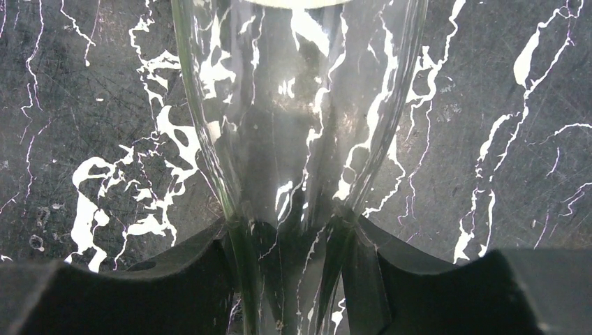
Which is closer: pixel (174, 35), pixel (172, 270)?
Should be pixel (172, 270).
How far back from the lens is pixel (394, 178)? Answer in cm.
Maybe 15.8 centimetres.
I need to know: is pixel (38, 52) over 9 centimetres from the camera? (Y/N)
Y.
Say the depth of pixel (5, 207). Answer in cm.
15.2 centimetres, roughly.
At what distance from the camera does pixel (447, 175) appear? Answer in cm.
Pixel (447, 175) sits about 15.9 centimetres away.
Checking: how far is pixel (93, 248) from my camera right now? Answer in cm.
Depth: 15.6 centimetres.
